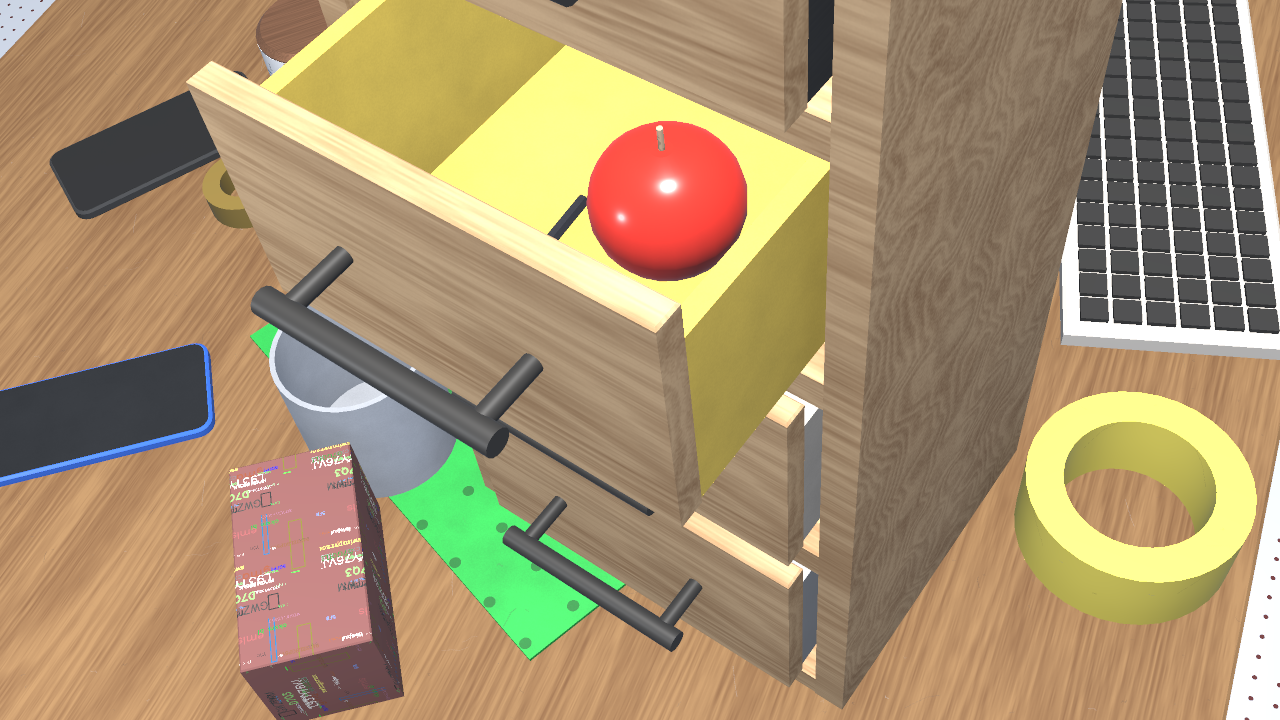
Can you tell how far the phone seen at (134, 156) is from the camera (millimetres)?

About 998 mm.

How far does the box seen at (312, 585) lie from the point of view of this shot (millimetres)?

About 711 mm.

From where the camera is, is the point at (1043, 307) the more distant one compared to the point at (427, 304)?

Yes.

